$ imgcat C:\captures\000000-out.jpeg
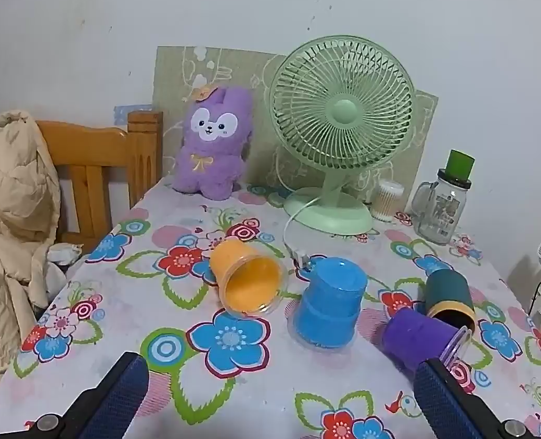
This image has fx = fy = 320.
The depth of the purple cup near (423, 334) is 10 inches.
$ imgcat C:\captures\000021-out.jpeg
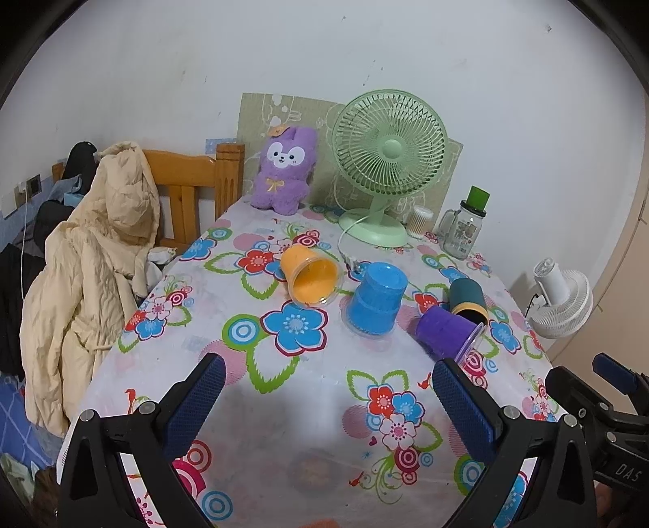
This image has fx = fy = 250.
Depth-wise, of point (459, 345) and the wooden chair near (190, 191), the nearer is point (459, 345).
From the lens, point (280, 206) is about 22 inches away.
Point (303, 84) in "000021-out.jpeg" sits 18 inches from the camera.
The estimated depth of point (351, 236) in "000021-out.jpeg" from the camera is 21 inches.
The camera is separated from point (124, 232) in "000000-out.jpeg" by 18 inches.
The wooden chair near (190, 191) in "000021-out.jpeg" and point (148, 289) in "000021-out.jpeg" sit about 12 inches from each other.
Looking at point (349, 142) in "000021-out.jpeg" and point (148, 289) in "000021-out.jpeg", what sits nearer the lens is point (349, 142) in "000021-out.jpeg".
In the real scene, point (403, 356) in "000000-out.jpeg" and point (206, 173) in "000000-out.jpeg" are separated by 18 inches, point to point.
